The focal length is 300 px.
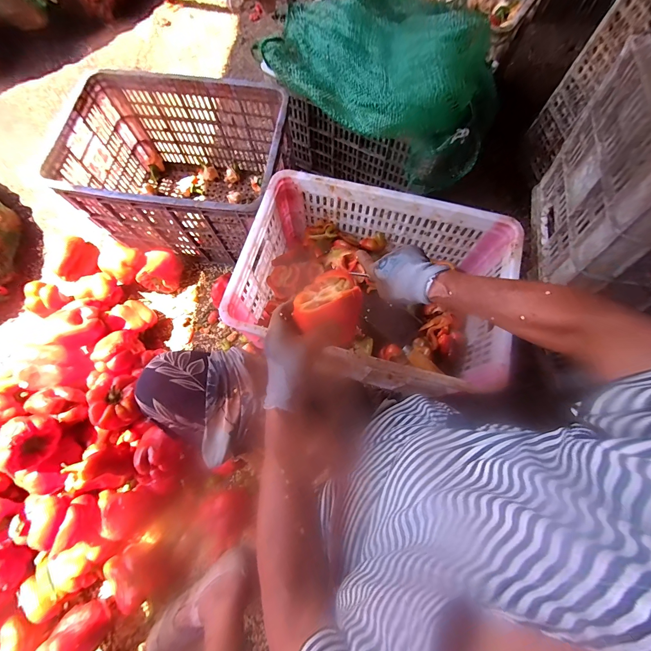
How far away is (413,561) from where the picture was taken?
0.236 meters

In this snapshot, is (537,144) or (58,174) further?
(537,144)

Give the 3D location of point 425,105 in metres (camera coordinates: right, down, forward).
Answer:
(0.192, -0.422, 0.586)

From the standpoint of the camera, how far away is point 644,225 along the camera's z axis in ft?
1.258

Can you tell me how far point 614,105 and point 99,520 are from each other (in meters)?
1.219

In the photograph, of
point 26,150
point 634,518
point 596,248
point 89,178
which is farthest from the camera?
point 26,150

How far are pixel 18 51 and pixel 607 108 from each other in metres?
1.875

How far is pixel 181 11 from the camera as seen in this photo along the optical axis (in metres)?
1.271

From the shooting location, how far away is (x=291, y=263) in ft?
2.375

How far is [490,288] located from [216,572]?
80.8 centimetres

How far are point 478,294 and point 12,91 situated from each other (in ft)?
5.821

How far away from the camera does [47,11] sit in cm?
110.9

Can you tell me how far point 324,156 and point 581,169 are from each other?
0.643m

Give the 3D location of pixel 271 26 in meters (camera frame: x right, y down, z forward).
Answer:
(-0.224, -1.231, 1.259)

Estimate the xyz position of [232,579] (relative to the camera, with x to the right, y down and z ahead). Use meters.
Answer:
(-0.198, 0.539, 0.633)

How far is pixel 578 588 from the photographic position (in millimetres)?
143

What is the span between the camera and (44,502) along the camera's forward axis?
637 mm

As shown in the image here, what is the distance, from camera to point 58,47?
1.194 m

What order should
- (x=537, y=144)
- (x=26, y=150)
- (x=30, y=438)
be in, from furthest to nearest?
(x=26, y=150) → (x=537, y=144) → (x=30, y=438)

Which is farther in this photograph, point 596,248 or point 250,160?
point 250,160

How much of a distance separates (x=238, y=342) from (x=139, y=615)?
0.623m

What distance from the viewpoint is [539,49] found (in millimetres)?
1230

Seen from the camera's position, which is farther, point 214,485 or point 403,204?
point 214,485
